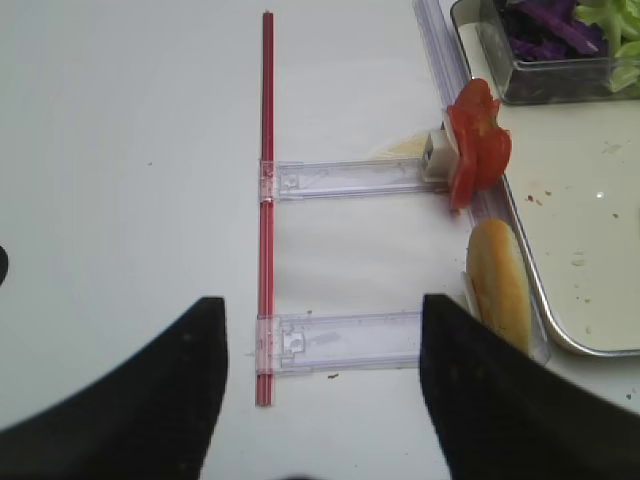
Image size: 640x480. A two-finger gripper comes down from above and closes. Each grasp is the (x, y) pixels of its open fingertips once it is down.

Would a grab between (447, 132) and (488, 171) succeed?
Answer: No

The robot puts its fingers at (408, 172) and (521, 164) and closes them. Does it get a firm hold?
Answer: Yes

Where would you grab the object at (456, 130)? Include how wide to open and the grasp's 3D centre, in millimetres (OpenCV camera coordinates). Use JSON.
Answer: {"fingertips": [[430, 116], [507, 190]], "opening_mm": 89, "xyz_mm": [114, -50, 383]}

